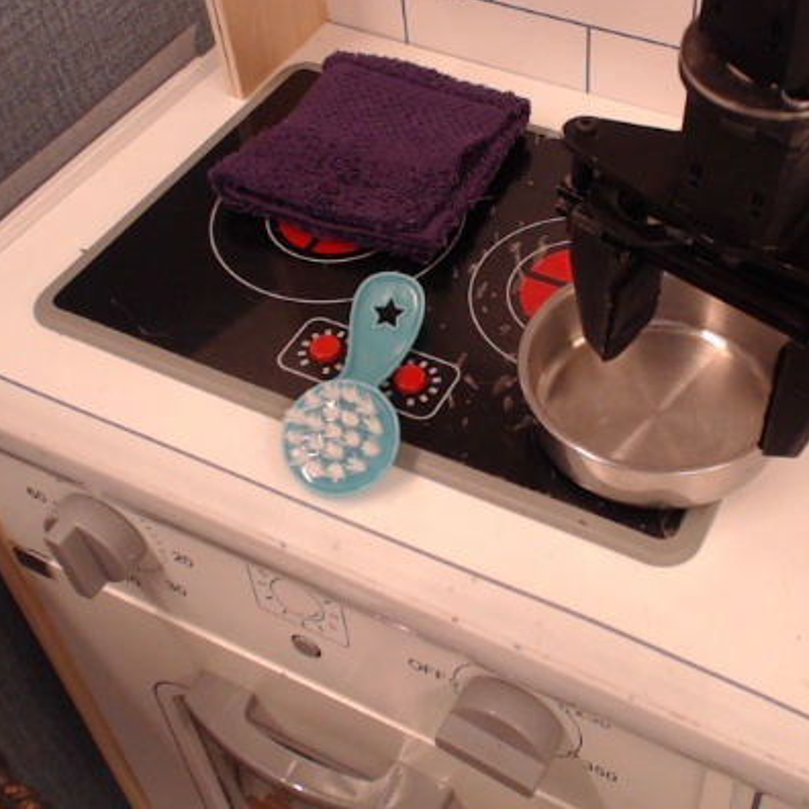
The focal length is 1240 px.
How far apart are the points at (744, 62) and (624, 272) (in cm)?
8.3
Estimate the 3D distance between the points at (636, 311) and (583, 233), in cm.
4.0
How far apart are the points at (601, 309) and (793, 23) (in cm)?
11.2
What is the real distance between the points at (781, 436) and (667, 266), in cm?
5.2
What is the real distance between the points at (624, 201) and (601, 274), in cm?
2.1
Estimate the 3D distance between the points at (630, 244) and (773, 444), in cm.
6.4
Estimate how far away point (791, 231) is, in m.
0.290
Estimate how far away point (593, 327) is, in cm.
34.1
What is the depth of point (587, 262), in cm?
32.3
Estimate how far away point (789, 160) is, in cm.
26.5
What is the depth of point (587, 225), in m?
0.315
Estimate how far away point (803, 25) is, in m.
0.240
